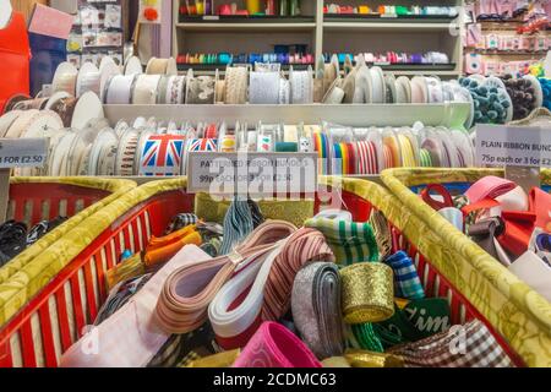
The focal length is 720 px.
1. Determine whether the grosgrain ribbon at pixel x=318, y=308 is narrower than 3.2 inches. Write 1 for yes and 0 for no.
1
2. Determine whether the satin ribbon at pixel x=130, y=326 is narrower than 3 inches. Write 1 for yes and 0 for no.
1
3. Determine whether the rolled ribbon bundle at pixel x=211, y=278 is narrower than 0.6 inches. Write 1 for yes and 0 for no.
0
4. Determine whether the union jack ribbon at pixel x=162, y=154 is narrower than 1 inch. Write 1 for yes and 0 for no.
0
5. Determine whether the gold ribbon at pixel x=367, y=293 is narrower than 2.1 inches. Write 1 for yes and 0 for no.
1
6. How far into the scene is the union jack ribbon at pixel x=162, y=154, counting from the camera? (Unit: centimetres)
approximately 111.1 centimetres
